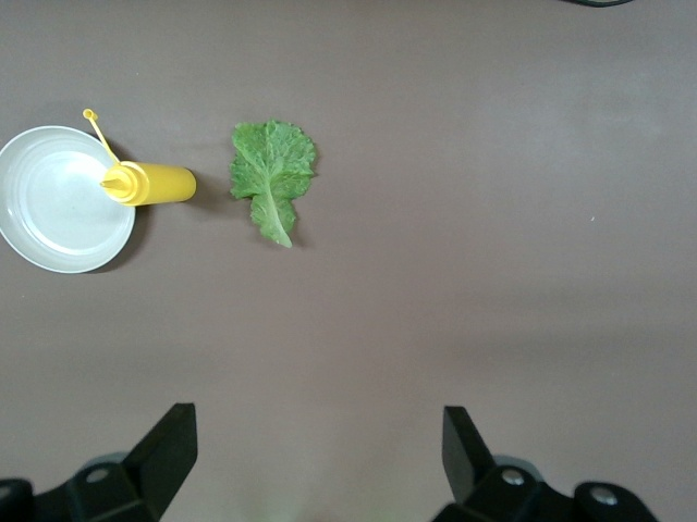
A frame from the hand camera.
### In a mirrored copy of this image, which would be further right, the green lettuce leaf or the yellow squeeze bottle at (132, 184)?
the yellow squeeze bottle

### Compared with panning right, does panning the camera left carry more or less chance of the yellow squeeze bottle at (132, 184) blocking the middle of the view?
more

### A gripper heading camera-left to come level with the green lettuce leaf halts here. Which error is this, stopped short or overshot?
stopped short

